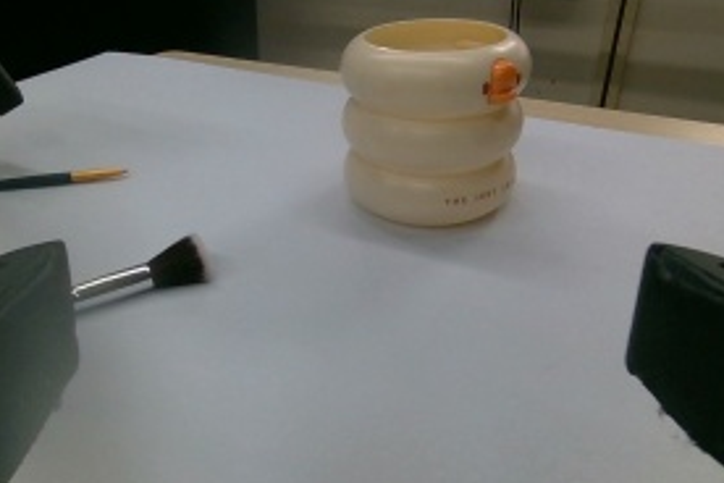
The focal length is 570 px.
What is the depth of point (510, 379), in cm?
22.6
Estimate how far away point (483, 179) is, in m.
0.312
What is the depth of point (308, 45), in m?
1.834
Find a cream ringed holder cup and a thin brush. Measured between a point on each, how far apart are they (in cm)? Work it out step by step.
Cream ringed holder cup: pixel (436, 72), depth ~ 27.8 cm
Thin brush: pixel (177, 266), depth ~ 29.1 cm
Offset across the image ~ 16.1 cm
Depth offset = 29.1 - 27.8 = 1.3 cm
Distance = sqrt(offset across the image**2 + depth offset**2) = sqrt(16.1**2 + 1.3**2) = 16.2 cm
